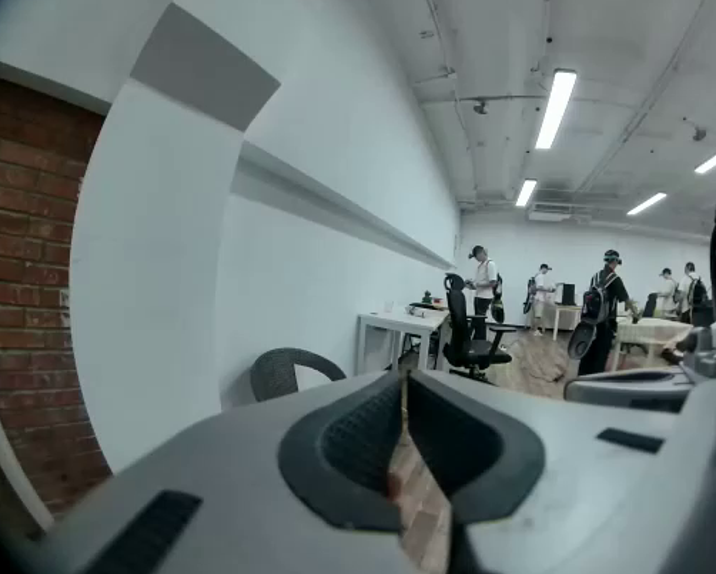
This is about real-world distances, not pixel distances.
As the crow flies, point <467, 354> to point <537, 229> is 4.48 metres.
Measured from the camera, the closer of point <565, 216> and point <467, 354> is point <467, 354>.
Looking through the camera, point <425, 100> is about 1.84 metres away.
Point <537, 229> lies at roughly 3.92 metres from the camera.
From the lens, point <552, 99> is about 1.03 metres away.
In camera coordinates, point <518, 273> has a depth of 4.20 metres.
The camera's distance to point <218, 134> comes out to 0.53 metres.
